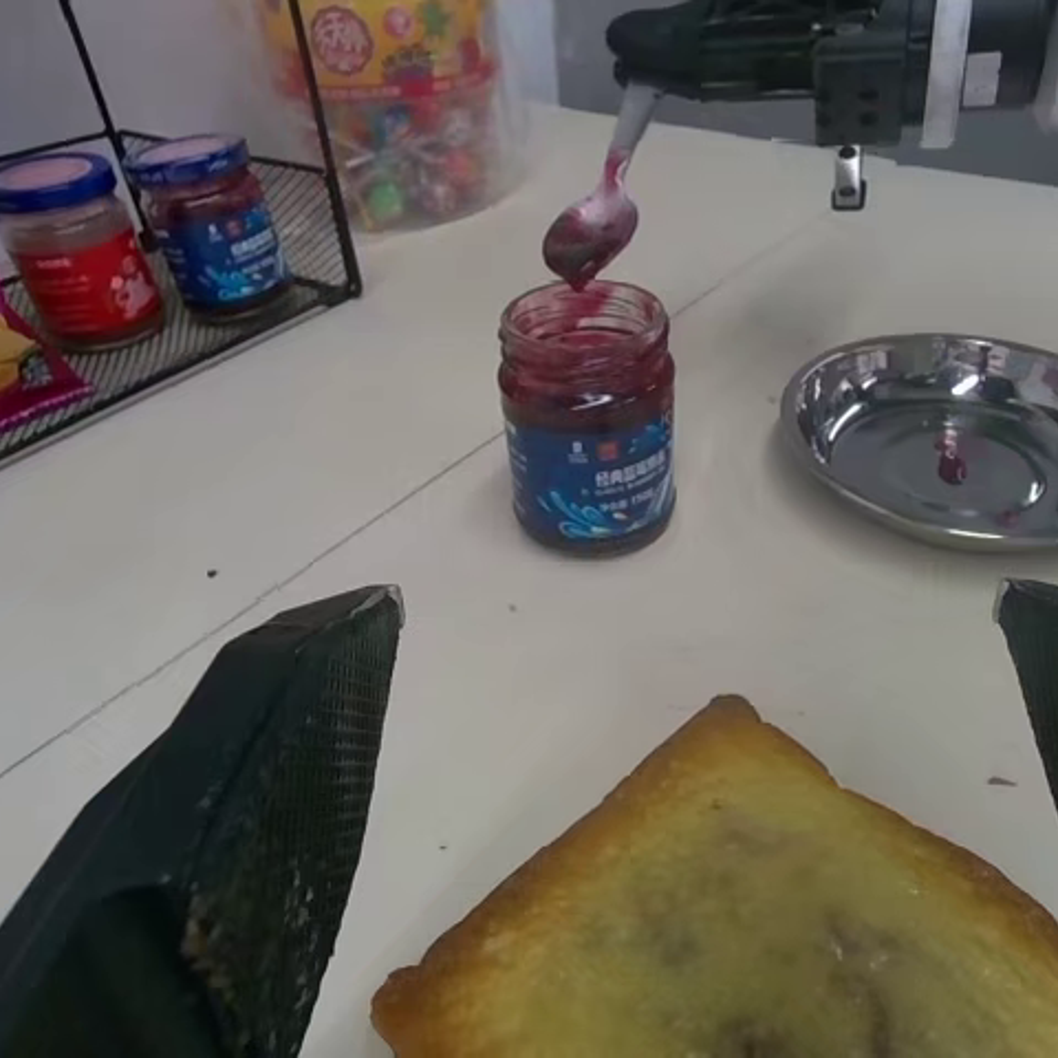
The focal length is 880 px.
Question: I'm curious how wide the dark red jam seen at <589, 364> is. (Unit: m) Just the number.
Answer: 0.053

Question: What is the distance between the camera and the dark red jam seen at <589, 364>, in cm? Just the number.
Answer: 26.0

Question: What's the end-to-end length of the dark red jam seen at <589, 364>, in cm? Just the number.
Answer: 8.9

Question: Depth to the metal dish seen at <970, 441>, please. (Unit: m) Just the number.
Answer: 0.348

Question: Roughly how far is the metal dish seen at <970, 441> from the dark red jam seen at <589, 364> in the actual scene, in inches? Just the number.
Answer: 6.8

